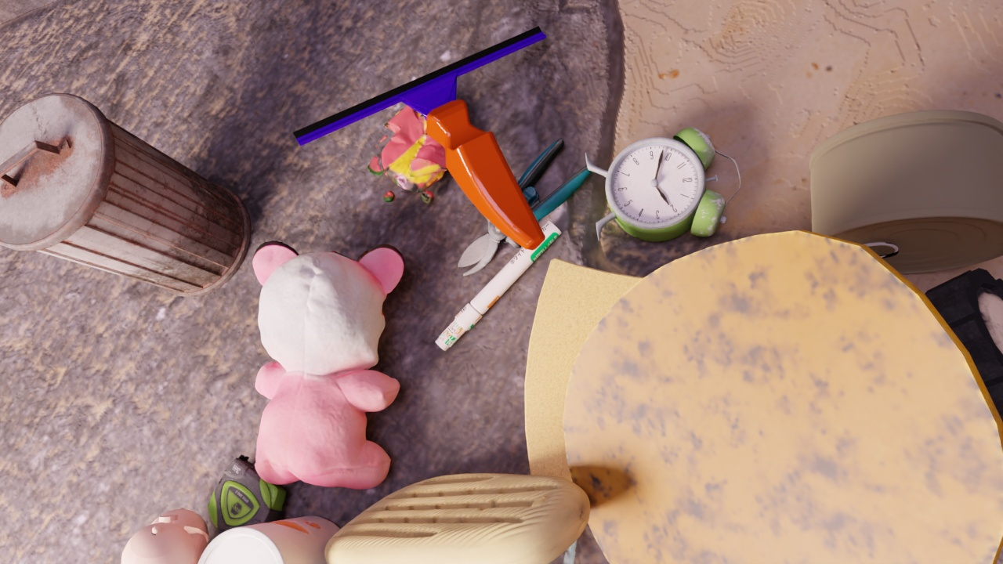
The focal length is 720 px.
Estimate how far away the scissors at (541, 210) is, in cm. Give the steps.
Opposite edges: (561, 139), (464, 275)
True size parallel to the image plane ~ 14.9 cm
Size in the image = sqrt((561 - 464)**2 + (275 - 139)**2) = 167 px
Depth = focal length * true size / size in the image = 720 * 14.9 / 167 = 64.2 cm
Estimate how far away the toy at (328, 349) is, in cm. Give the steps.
Opposite edges: (330, 252), (321, 486)
True size parallel to the image plane ~ 20.4 cm
Size in the image = sqrt((330 - 321)**2 + (486 - 252)**2) = 234 px
Depth = focal length * true size / size in the image = 720 * 20.4 / 234 = 62.8 cm
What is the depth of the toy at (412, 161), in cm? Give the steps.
Opposite edges: (385, 126), (445, 160)
True size parallel to the image plane ~ 6.4 cm
Size in the image = sqrt((445 - 385)**2 + (160 - 126)**2) = 69 px
Depth = focal length * true size / size in the image = 720 * 6.4 / 69 = 66.8 cm
